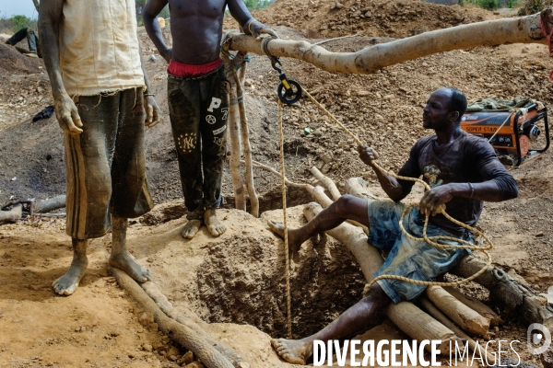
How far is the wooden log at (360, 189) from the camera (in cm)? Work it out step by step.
Opposite edges: (345, 189), (378, 197)
Real size ≈ 33.2 cm
Size in the image = √((378 − 345)² + (197 − 189)²) = 34 px
Focal length ≈ 540 px
Distance from the camera = focal length × real size ÷ size in the image = 540 × 33.2 ÷ 34 = 527.3 cm
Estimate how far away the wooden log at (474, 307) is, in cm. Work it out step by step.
Opposite edges: (451, 287), (499, 324)
Real size ≈ 39.4 cm
Size in the image = √((499 − 451)² + (324 − 287)²) = 61 px
Distance from the camera = focal length × real size ÷ size in the image = 540 × 39.4 ÷ 61 = 348.8 cm
